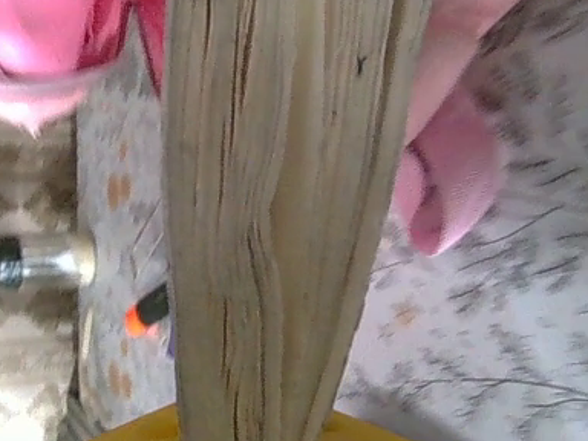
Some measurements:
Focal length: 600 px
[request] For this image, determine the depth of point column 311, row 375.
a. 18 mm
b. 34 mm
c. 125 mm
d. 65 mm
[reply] d.
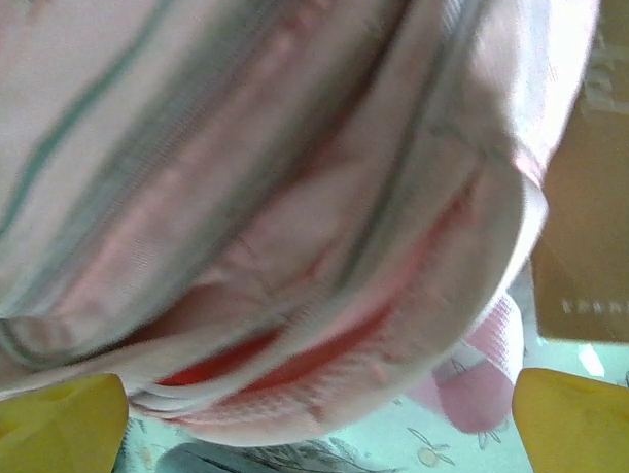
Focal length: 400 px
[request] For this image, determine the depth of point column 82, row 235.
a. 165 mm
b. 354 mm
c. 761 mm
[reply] a.
